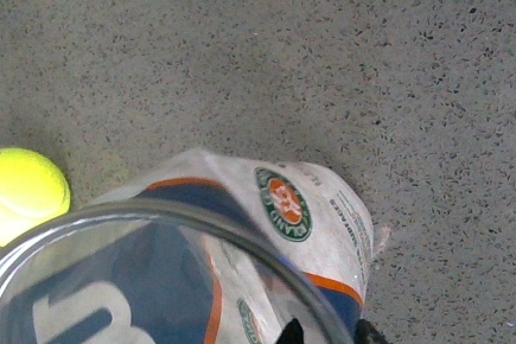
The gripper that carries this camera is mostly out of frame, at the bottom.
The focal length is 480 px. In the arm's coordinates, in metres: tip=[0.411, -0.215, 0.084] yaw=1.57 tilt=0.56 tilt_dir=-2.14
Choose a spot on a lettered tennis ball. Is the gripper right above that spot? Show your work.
Lettered tennis ball: pixel (12, 190)
Where the gripper would land: (443, 215)
Error right in the picture: about -0.254 m
Error up in the picture: about 0.001 m
Picture right, in the arm's axes = (cos(yaw), sin(yaw)) = (cos(1.57), sin(1.57)) = (0.001, 1.000)
Picture up, in the arm's axes = (-sin(yaw), cos(yaw)) = (-1.000, 0.001)
Move = error right * picture right + error up * picture up = -0.254 * (0.001, 1.000) + 0.001 * (-1.000, 0.001) = (-0.001, -0.254) m
Goal = tip + move = (0.411, -0.215) + (-0.001, -0.254) = (0.410, -0.469) m
Length of the move = sqrt((-0.001)^2 + (-0.254)^2) = 0.254 m
Lined up (within 0.02 m)? 0.254 >= 0.02, so no
